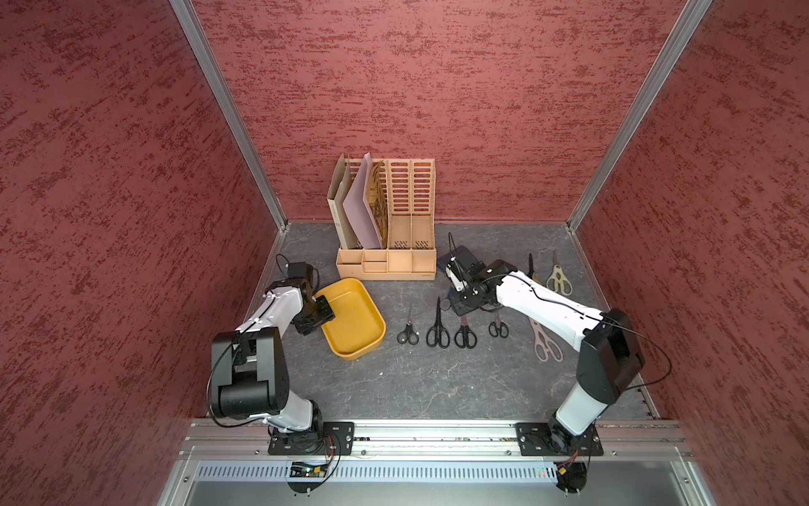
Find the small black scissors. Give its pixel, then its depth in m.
(408, 335), 0.929 m
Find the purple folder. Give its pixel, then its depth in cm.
(354, 205), 95.7 cm
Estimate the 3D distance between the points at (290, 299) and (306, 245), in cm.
58.6
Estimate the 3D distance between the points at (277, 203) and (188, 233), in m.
0.452
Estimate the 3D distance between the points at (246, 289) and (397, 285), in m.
0.508
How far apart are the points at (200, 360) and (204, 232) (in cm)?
34.1
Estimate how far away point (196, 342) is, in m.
0.788
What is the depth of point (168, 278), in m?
0.698
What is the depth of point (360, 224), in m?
1.019
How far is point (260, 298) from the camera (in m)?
1.055
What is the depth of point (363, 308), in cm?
98.3
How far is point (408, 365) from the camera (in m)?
0.875
